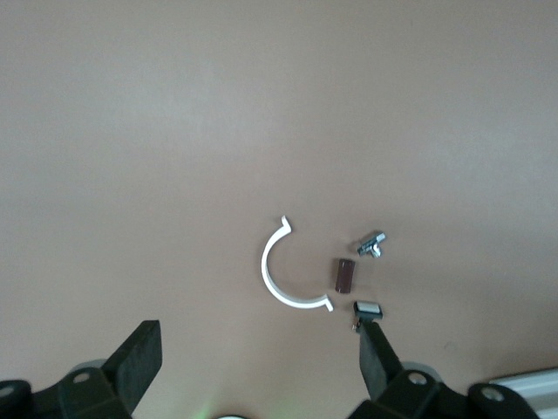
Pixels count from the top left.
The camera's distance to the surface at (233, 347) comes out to 690 millimetres.
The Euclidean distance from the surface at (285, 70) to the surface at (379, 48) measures 168 millimetres.
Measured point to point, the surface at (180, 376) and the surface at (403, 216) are 560 millimetres apart.
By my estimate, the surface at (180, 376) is 707 millimetres from the camera.
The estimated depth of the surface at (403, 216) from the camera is 630 millimetres.
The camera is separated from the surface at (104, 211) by 658 millimetres.
